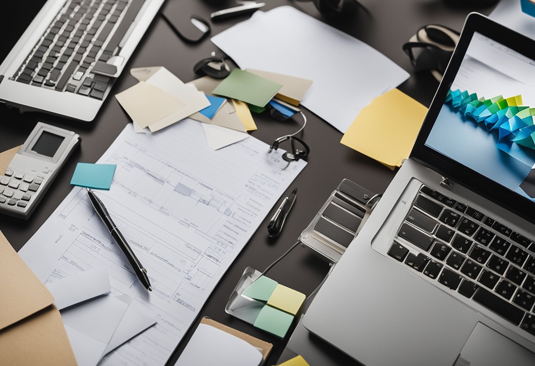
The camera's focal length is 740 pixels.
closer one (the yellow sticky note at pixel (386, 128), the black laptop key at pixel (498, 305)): The black laptop key.
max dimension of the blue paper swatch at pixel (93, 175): 1.9 in.
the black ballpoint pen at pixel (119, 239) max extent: 5.3 in.
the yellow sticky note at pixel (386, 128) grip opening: 3.8 in.
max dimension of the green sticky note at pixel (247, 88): 3.1 in.
